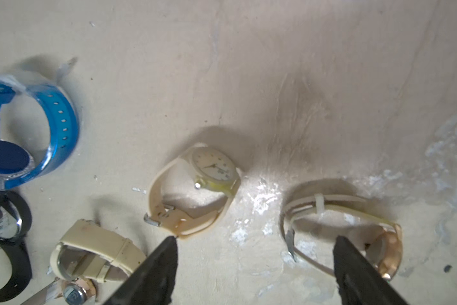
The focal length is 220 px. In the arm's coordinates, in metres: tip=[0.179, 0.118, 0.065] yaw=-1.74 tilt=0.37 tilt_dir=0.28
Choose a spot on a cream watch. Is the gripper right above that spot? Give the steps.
Cream watch: at (211, 169)
Where the gripper would land: (271, 196)
Offset right in the image ~ -0.034 m
Offset up in the image ~ 0.023 m
Image right, in the arm's axes = (cos(yaw), sin(yaw)) = (cos(-1.74), sin(-1.74)) = (-0.168, -0.986)
Image up, in the arm's axes = (-sin(yaw), cos(yaw)) = (0.986, -0.168)
Move = offset right * image right + offset up * image up = -0.034 * (-0.168, -0.986) + 0.023 * (0.986, -0.168) = (0.028, 0.030) m
New position = tip + move = (0.179, 0.118) + (0.028, 0.030) = (0.207, 0.148) m
Length of the move = sqrt(0.028**2 + 0.030**2) = 0.041 m
Lined up (within 0.02 m)? 0.041 >= 0.02, so no
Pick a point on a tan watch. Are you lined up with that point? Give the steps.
Tan watch: at (385, 250)
Where the gripper would land: (271, 196)
Offset right in the image ~ 0.071 m
Offset up in the image ~ -0.021 m
Image right, in the arm's axes = (cos(yaw), sin(yaw)) = (cos(-1.74), sin(-1.74)) = (-0.168, -0.986)
Image up, in the arm's axes = (-sin(yaw), cos(yaw)) = (0.986, -0.168)
Move = offset right * image right + offset up * image up = 0.071 * (-0.168, -0.986) + (-0.021) * (0.986, -0.168) = (-0.033, -0.066) m
New position = tip + move = (0.179, 0.118) + (-0.033, -0.066) = (0.146, 0.052) m
Length of the move = sqrt((-0.033)**2 + (-0.066)**2) = 0.074 m
Lined up (within 0.02 m)? 0.074 >= 0.02, so no
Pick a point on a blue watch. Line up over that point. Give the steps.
Blue watch: at (12, 165)
Where the gripper would land: (271, 196)
Offset right in the image ~ -0.192 m
Offset up in the image ~ 0.016 m
Image right, in the arm's axes = (cos(yaw), sin(yaw)) = (cos(-1.74), sin(-1.74)) = (-0.168, -0.986)
Image up, in the arm's axes = (-sin(yaw), cos(yaw)) = (0.986, -0.168)
Move = offset right * image right + offset up * image up = -0.192 * (-0.168, -0.986) + 0.016 * (0.986, -0.168) = (0.048, 0.187) m
New position = tip + move = (0.179, 0.118) + (0.048, 0.187) = (0.227, 0.305) m
Length of the move = sqrt(0.048**2 + 0.187**2) = 0.193 m
Lined up to begin with (within 0.02 m)? 0.193 >= 0.02, so no
